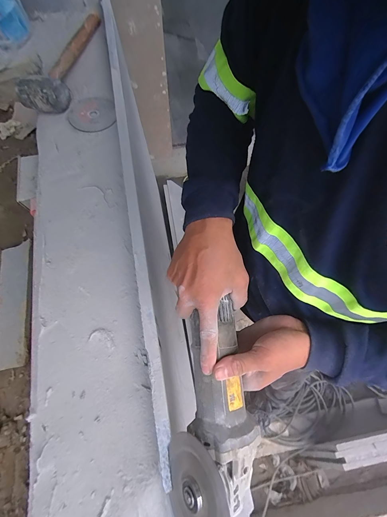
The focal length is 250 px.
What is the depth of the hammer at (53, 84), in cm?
57.0
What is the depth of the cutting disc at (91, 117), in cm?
54.1
